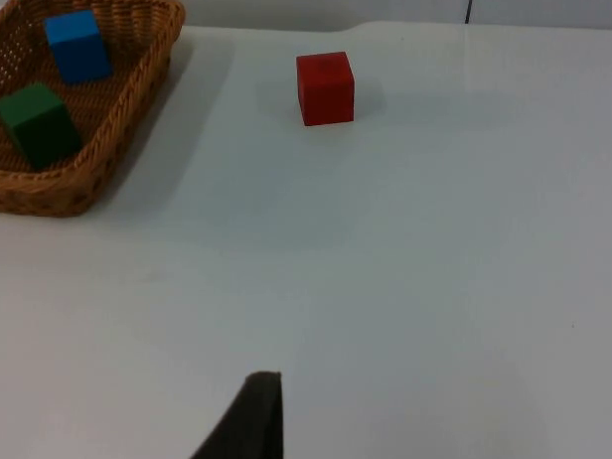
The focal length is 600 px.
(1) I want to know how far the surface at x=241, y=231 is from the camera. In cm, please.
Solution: ~51.6 centimeters
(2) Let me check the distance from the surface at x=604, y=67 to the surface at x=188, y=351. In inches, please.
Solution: ~20.9 inches
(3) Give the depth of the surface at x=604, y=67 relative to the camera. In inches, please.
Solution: ~25.9 inches
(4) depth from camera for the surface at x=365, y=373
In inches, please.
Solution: ~16.7 inches
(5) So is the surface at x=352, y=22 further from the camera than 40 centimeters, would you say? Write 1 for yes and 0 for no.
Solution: 1
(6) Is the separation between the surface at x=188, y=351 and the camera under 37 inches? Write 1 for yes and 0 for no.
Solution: 1
